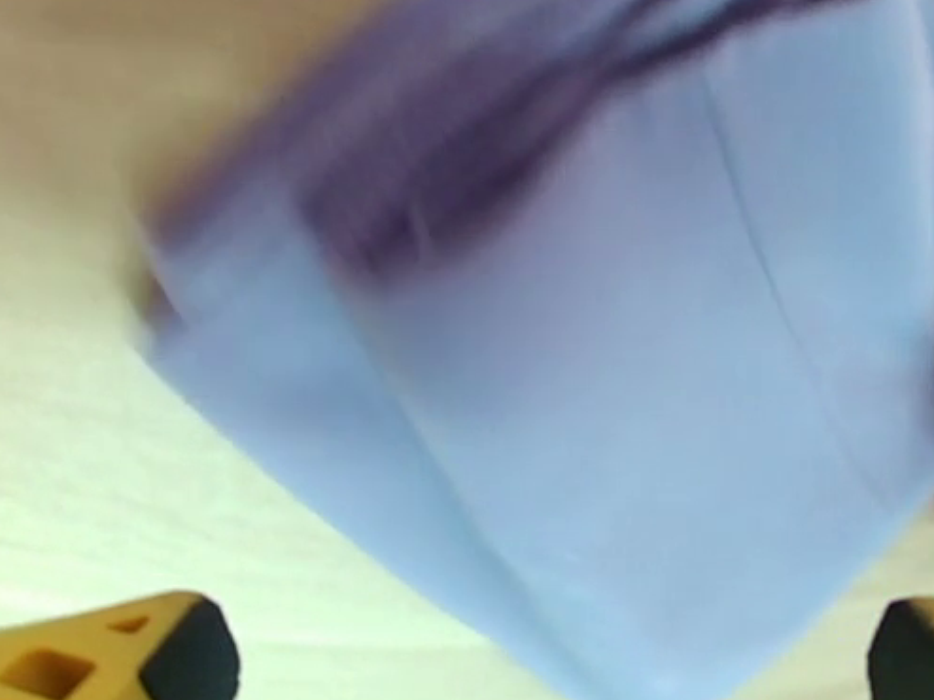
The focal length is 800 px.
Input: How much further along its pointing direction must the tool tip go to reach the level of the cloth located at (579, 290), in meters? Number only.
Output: 0.104
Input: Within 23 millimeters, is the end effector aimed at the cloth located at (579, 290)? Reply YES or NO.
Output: YES.
